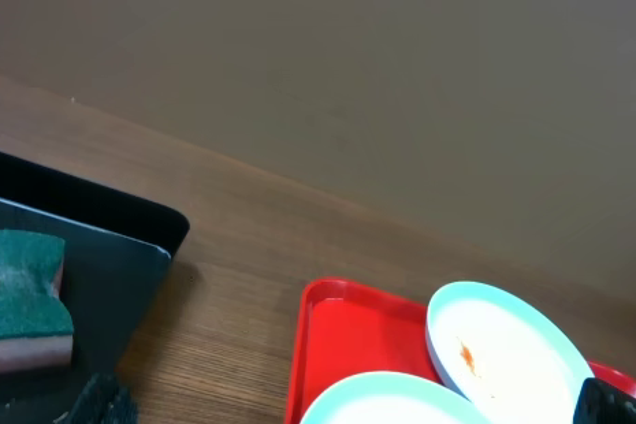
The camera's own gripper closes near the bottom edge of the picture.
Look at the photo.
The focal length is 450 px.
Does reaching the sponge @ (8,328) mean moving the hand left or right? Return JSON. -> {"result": "left"}
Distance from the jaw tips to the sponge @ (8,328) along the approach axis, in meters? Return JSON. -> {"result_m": 0.116}
